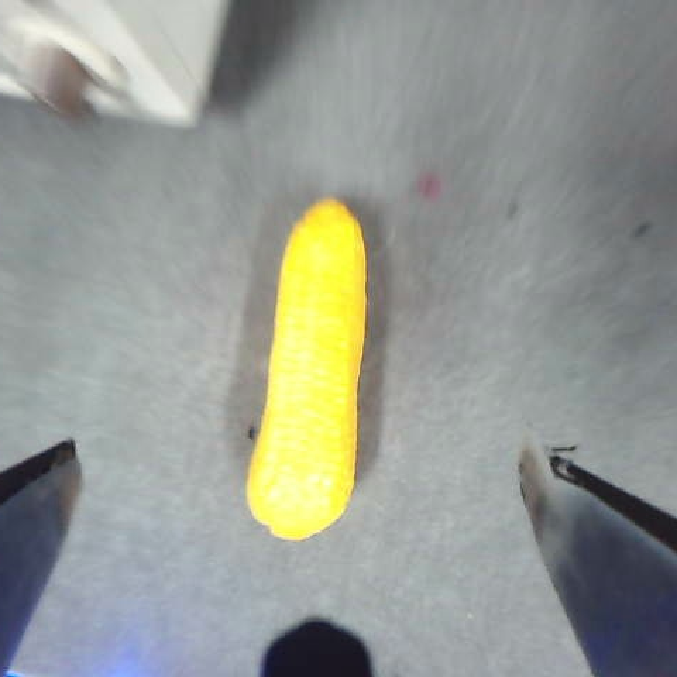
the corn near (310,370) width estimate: 3.8 centimeters
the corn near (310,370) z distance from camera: 25.0 centimeters
